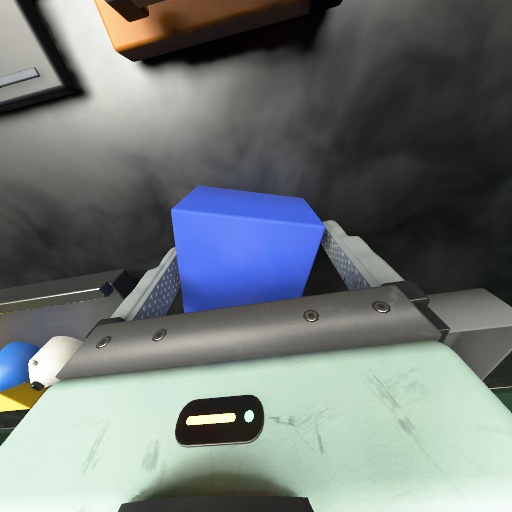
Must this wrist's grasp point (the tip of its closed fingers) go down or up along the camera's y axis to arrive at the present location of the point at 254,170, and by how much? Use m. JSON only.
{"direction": "up", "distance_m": 0.059}

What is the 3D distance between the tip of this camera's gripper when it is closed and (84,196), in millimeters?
147

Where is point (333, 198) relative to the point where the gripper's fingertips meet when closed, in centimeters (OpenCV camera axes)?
(7.0, -4.0, 0.8)

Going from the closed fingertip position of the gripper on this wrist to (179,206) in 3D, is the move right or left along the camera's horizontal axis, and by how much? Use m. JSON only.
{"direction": "left", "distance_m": 0.040}

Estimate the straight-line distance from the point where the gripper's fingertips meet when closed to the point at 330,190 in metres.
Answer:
0.08

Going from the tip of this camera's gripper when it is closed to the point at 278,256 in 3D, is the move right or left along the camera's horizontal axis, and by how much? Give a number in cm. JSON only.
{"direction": "right", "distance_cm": 1.8}

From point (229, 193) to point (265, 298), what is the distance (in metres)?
0.08

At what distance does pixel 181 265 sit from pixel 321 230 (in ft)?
0.30

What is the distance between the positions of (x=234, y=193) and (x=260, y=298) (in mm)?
83

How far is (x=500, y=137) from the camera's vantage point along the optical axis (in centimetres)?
13.7

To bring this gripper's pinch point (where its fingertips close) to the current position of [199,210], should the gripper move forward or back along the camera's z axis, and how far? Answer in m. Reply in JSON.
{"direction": "back", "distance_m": 0.046}

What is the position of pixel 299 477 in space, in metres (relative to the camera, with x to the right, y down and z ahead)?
(0.007, 0.037, 0.031)

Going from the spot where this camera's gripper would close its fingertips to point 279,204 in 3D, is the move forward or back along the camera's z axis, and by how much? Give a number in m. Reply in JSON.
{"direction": "back", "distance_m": 0.018}

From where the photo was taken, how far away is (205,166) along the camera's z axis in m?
0.15

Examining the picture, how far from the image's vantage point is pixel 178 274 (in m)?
0.14

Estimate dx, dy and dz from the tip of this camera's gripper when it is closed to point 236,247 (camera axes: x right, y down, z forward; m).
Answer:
(-0.008, 0.004, -0.036)

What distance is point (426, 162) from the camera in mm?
145

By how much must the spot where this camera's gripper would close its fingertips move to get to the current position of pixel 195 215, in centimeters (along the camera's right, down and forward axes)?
(-3.0, -1.4, -4.7)

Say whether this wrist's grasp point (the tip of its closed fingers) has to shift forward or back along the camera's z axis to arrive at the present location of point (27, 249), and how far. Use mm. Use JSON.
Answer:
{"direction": "forward", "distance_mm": 33}

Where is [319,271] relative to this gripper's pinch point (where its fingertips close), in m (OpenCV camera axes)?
(0.073, 0.026, 0.050)
